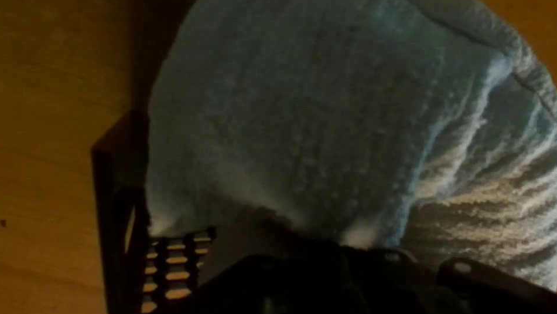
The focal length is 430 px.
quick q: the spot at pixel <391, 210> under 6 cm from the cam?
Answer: No
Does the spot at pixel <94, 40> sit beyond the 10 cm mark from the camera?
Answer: Yes
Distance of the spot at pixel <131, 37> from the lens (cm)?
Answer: About 23.5 cm
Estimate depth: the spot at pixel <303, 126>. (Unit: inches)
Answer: About 5.2 in
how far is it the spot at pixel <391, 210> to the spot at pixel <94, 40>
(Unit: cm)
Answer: About 18.5 cm
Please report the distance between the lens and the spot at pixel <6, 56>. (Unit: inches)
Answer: About 8.7 in
